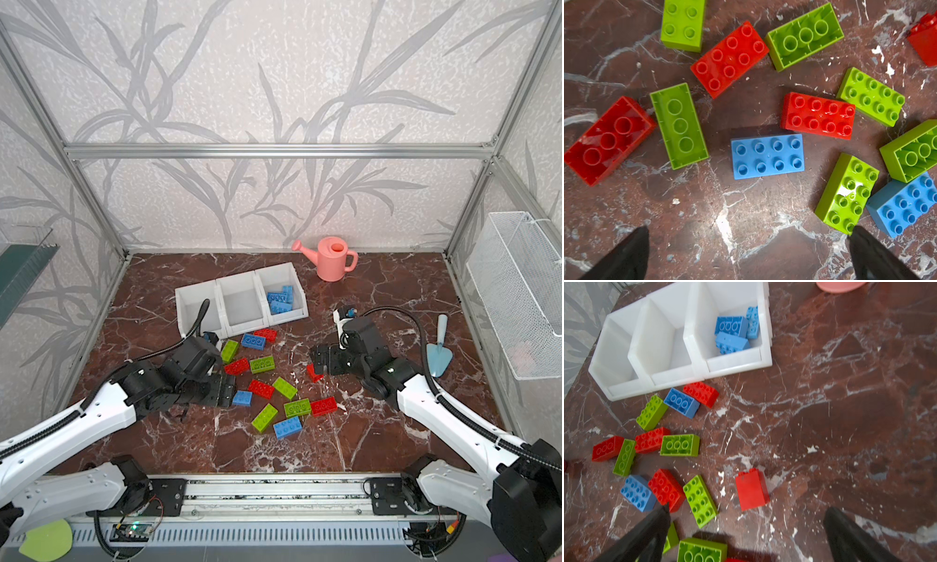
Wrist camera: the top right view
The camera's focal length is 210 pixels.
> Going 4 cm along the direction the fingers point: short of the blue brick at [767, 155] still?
yes
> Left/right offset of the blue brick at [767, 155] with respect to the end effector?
0.018 m right
